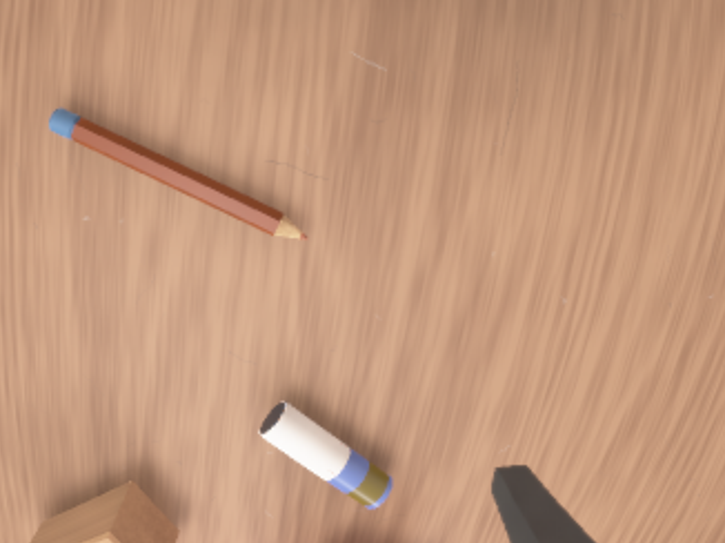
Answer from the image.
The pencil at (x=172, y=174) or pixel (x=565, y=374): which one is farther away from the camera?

pixel (x=565, y=374)

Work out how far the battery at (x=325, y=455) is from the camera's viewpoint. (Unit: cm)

20.1

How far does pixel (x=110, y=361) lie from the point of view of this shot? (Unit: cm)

20.0

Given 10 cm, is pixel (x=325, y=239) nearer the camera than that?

No

